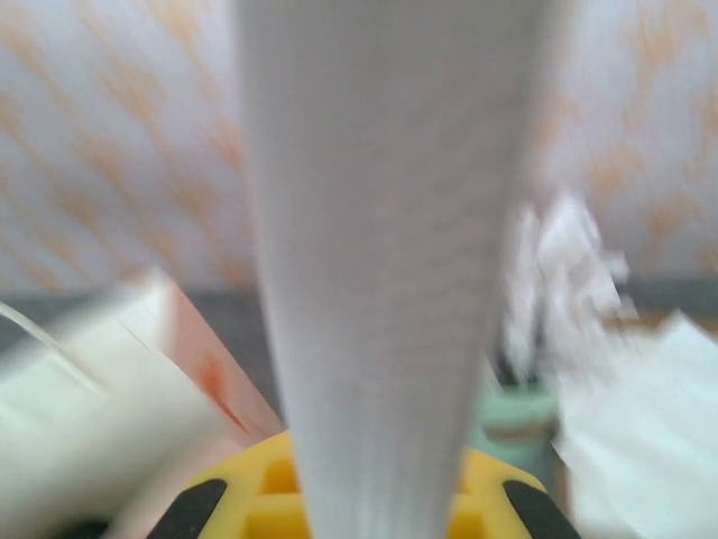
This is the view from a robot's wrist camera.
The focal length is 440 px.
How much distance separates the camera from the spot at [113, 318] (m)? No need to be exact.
0.24 m
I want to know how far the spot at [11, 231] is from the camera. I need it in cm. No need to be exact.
54 cm
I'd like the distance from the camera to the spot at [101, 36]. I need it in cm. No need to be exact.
35 cm
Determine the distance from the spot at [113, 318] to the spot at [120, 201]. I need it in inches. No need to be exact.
12 in
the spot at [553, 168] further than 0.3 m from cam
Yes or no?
yes
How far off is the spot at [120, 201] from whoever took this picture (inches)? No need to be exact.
19 in
